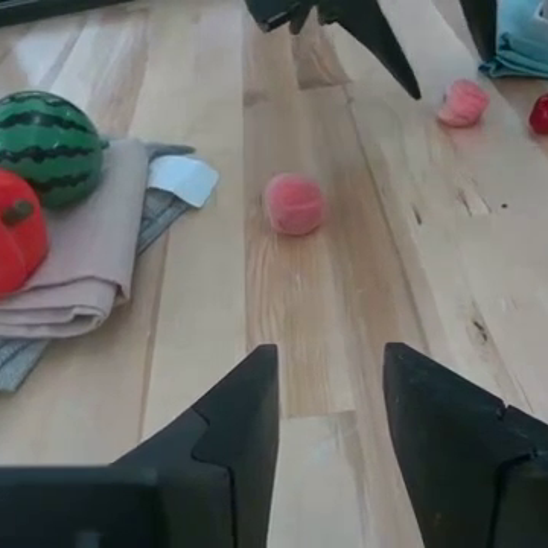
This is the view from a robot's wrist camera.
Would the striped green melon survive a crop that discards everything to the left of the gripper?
no
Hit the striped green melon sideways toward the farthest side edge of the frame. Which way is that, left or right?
right
